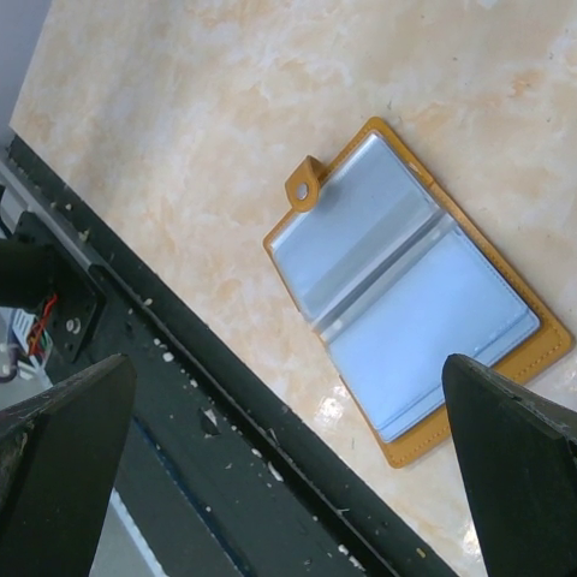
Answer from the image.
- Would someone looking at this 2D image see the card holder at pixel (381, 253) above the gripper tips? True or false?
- true
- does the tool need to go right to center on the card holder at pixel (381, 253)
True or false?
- true
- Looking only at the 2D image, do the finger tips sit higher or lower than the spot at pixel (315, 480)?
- higher
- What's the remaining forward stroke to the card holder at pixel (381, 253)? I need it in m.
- 0.11 m
